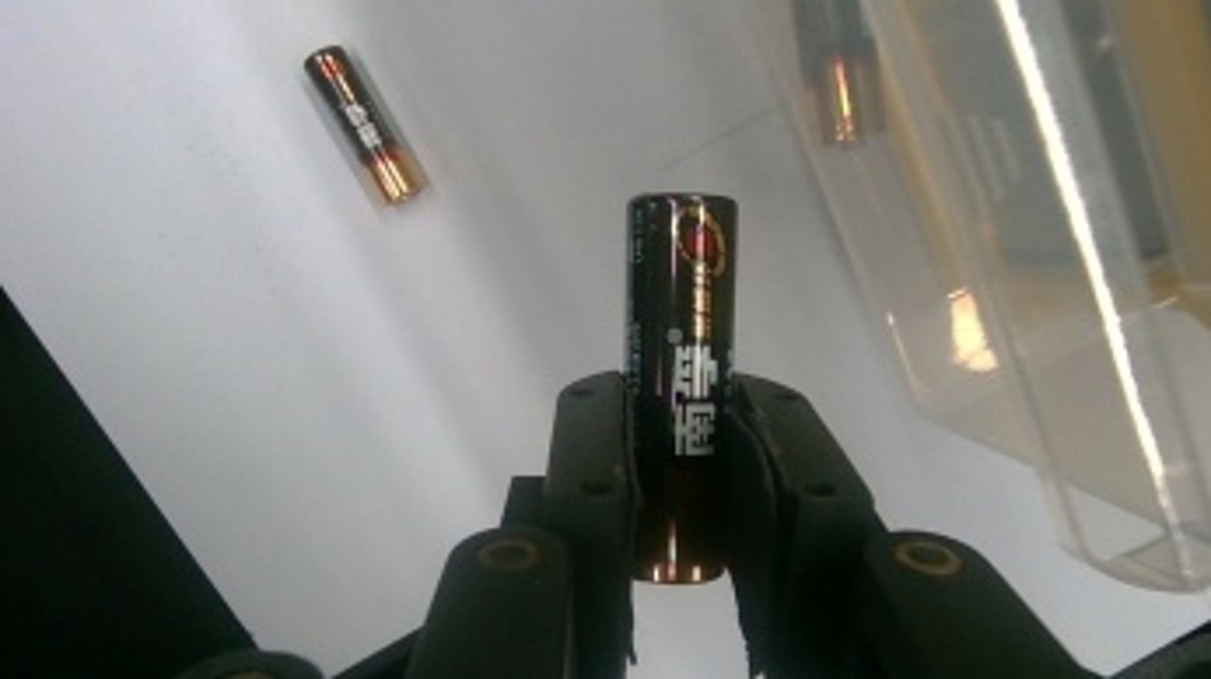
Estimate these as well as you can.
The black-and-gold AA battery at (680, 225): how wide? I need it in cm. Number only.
1.4
